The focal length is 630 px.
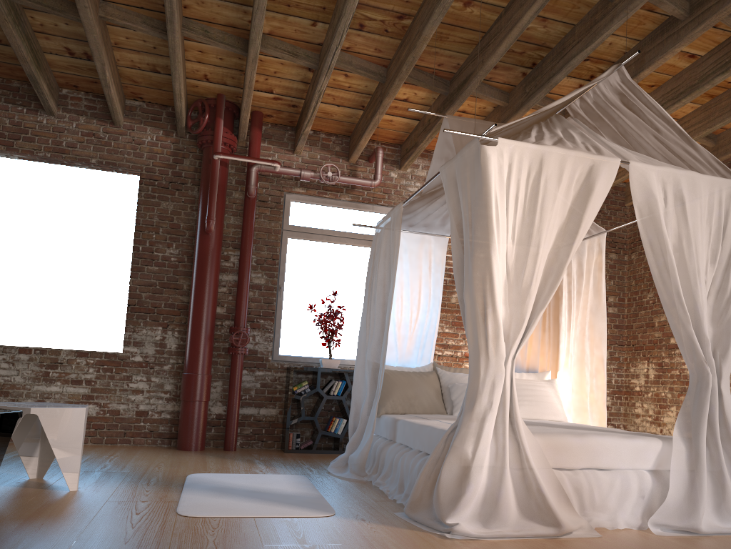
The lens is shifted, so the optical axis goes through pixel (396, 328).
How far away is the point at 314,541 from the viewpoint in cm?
287

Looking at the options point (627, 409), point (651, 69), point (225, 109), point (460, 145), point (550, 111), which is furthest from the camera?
point (627, 409)

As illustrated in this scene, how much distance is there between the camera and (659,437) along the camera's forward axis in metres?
3.98

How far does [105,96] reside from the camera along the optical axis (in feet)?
18.3

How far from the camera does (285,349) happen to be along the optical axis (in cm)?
660

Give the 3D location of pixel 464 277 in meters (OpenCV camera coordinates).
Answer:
(0.38, -0.29, 3.52)

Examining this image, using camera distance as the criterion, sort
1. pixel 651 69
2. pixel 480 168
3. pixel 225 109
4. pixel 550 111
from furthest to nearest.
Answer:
pixel 225 109, pixel 651 69, pixel 550 111, pixel 480 168

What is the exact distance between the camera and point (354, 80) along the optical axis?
5.68 metres

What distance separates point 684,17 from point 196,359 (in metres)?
4.88

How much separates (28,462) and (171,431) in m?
2.13

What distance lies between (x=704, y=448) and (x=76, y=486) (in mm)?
3689

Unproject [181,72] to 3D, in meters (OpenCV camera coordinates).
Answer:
(-1.79, -2.12, 5.21)

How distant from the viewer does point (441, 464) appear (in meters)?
3.41

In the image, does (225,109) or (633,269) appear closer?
(225,109)

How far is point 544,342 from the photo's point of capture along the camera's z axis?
5970 millimetres

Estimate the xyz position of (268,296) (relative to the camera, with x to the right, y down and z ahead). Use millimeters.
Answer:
(-1330, -337, 6494)

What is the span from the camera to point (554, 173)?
3.49 metres

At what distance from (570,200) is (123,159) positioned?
4.59 metres

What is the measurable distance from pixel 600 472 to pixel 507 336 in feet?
3.28

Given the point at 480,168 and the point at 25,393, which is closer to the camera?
the point at 480,168

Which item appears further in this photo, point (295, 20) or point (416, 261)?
point (416, 261)

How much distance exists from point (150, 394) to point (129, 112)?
279 centimetres

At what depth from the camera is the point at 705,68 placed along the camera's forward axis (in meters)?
5.04
